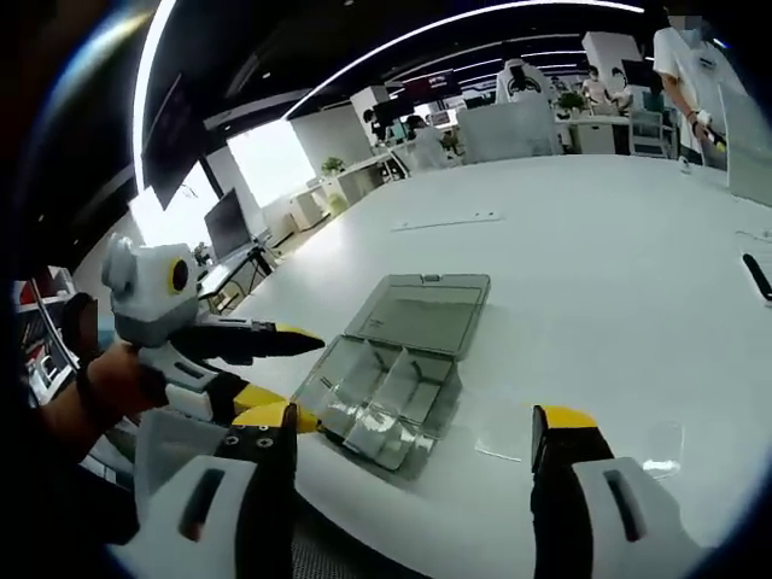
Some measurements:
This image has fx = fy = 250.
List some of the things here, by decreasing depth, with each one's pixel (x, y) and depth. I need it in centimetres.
green potted plant: [333, 165], 407.7 cm
black monitor: [386, 112], 320.9 cm
black monitor: [436, 87], 229.0 cm
white office chair: [398, 156], 210.2 cm
white office chair: [526, 128], 89.4 cm
black monitor: [226, 223], 81.6 cm
clear plastic bag: [503, 427], 19.4 cm

